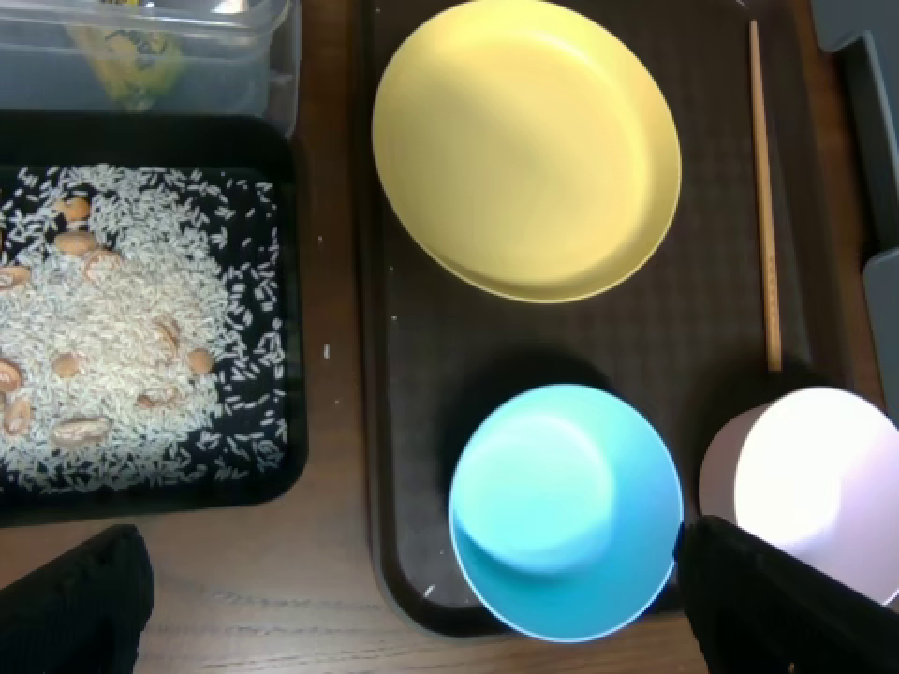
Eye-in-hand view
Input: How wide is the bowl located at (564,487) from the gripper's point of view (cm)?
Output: About 11.5cm.
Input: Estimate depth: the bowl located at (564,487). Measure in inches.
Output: About 12.9in.
